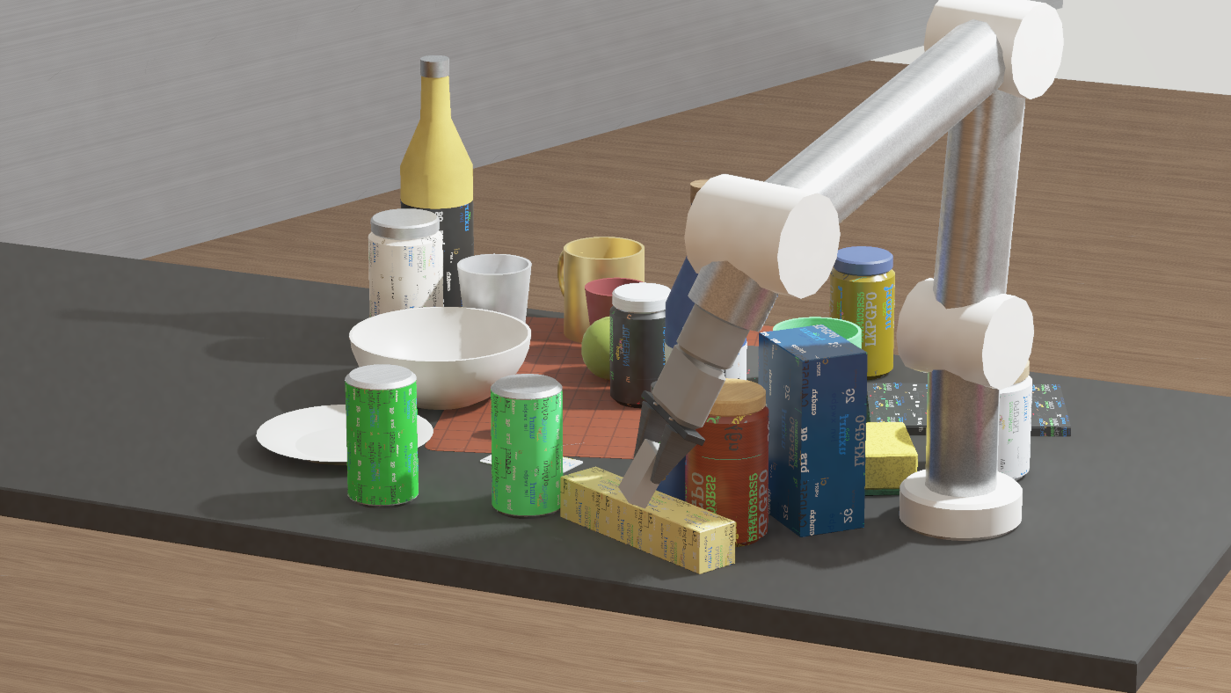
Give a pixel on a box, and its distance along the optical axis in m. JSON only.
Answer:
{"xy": [815, 428], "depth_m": 3.493}

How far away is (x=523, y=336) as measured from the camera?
391.1cm

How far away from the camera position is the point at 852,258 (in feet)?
12.882

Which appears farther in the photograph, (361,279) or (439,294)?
(361,279)

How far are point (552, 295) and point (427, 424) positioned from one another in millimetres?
3088

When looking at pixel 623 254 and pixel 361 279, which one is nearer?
pixel 623 254

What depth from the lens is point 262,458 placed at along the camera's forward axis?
3728mm

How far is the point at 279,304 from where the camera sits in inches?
165.74

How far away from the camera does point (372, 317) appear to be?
3937mm

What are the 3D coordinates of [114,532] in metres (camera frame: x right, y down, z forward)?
(-0.468, 0.174, 3.613)

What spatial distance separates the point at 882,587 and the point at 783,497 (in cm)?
17.9

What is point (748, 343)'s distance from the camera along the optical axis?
4074 millimetres

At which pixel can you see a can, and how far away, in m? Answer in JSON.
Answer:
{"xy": [527, 445], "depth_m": 3.541}

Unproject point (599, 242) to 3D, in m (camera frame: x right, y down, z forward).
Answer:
(-0.017, -0.111, 4.119)

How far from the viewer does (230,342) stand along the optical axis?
4.081 metres

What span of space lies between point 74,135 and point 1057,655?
3.924 metres

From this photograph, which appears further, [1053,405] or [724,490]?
[1053,405]

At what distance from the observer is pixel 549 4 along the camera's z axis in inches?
304.90

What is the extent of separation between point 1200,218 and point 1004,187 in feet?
12.959
